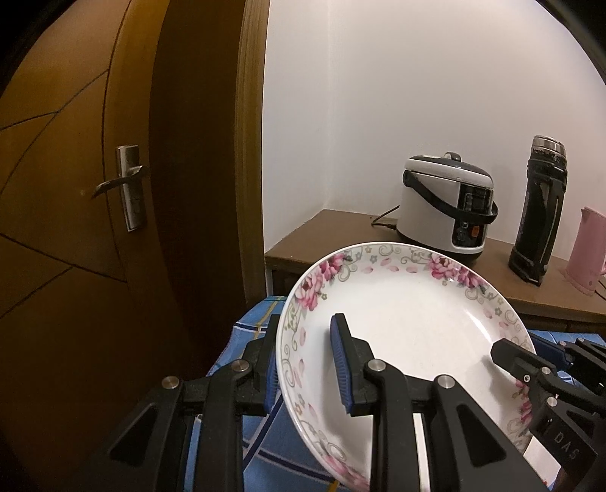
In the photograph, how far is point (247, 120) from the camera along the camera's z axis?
0.274 m

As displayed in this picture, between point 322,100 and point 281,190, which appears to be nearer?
point 281,190

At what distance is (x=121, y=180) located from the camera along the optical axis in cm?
25.0

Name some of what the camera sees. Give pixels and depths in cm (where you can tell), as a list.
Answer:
- floral plate (408, 322): 14.2 cm
- pink jug (586, 250)
- blue checked cloth (257, 446): 15.6 cm

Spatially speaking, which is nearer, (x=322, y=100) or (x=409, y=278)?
(x=409, y=278)

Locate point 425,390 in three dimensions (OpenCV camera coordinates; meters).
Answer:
(0.043, 0.047, 0.065)

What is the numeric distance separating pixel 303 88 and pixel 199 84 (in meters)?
0.267

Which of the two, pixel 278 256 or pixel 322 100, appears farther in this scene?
pixel 322 100

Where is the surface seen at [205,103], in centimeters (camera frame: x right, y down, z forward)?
(-14.4, -22.6, 25.7)

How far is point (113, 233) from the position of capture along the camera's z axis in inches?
11.60

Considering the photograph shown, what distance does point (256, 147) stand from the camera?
308 mm

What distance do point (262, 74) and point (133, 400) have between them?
0.665 m

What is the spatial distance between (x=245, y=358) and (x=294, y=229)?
463 millimetres

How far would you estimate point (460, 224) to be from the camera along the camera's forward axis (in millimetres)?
343

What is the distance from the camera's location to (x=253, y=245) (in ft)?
1.190

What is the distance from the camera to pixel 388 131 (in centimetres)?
58.8

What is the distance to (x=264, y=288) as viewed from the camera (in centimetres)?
41.7

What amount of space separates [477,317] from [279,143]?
0.395 m
